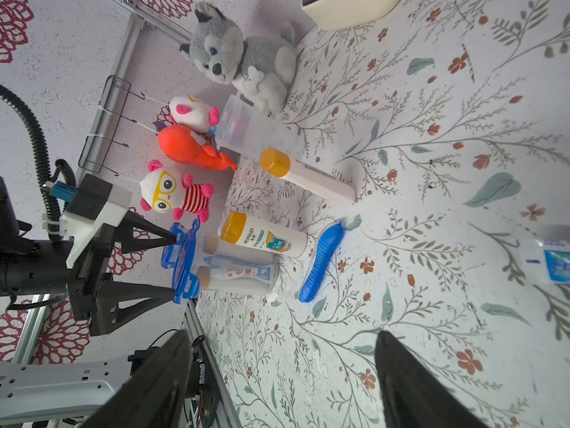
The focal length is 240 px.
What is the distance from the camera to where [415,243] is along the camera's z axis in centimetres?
21.9

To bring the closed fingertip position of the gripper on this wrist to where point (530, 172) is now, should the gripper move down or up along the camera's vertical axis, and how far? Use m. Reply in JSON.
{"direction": "up", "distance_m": 0.075}

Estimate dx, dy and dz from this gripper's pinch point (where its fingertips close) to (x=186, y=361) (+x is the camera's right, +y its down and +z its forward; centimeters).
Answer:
(-3.8, 0.5, -0.2)

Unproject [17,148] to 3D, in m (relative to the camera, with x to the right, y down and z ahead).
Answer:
(-0.655, -0.149, 0.574)

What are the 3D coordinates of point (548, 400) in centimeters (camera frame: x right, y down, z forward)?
(14.7, 9.7, 13.7)

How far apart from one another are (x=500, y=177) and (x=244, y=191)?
525 mm

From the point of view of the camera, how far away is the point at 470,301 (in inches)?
6.92

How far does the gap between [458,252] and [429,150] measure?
0.094 m

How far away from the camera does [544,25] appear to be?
0.178 metres

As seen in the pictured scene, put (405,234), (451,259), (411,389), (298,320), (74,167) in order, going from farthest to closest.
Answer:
(74,167) > (298,320) > (405,234) > (451,259) > (411,389)

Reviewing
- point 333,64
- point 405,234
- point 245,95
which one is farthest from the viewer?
point 245,95

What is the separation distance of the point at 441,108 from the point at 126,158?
0.740m

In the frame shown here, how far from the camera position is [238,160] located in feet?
2.455

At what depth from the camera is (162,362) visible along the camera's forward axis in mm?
76

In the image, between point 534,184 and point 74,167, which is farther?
point 74,167

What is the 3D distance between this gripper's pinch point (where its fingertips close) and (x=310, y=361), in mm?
227

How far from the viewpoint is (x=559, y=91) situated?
163 millimetres

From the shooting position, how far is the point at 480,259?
0.177 meters

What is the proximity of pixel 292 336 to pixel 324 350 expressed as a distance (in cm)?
6.3

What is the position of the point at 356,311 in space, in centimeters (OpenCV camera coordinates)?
(7.5, 9.6, 25.3)

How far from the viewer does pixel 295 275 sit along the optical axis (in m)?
0.357

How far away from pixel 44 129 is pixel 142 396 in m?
0.817

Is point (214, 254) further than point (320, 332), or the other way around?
point (214, 254)

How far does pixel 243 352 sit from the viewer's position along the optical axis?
1.401ft

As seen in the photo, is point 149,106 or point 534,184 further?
point 149,106

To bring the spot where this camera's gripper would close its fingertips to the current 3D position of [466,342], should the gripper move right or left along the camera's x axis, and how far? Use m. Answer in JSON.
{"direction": "right", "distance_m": 0.129}

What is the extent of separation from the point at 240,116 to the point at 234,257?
7.83 inches
